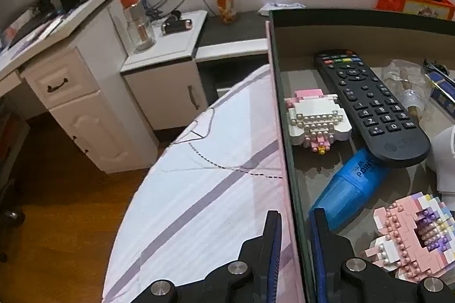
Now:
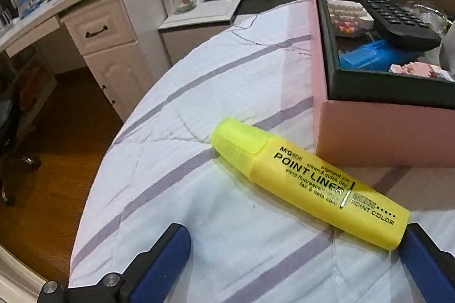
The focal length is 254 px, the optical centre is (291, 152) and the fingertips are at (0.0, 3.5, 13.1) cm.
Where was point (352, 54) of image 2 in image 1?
[329, 191]
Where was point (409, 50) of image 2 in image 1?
[394, 167]
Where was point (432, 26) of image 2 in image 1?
[417, 113]
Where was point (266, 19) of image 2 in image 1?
[225, 115]
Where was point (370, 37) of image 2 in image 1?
[349, 145]
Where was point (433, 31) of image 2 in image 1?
[419, 130]
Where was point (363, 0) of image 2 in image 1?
[336, 79]
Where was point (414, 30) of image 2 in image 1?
[400, 139]
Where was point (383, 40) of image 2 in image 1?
[364, 155]
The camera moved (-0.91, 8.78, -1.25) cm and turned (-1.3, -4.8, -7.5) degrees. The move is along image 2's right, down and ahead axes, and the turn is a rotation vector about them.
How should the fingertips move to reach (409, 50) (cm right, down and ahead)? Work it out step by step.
In image 1: (394, 167)
Lens distortion: too large to triangulate
Estimated depth ≈ 15.5 cm
Right of the camera ≈ 8.3 cm
Down from the camera ≈ -7.2 cm
Offset = (right, down, depth) − fingertips = (8.3, -7.2, 15.5) − (0.0, 3.5, 13.1) = (8.3, -10.7, 2.4) cm
Between the fingers? no
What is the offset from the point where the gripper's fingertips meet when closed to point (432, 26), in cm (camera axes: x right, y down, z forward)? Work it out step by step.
In image 1: (417, 113)
Lens distortion: too large to triangulate
Estimated depth ≈ 18.6 cm
Right of the camera ≈ 12.9 cm
Down from the camera ≈ -11.6 cm
Offset = (right, down, depth) − fingertips = (12.9, -11.6, 18.6) − (0.0, 3.5, 13.1) = (12.9, -15.1, 5.5) cm
Between the fingers? no
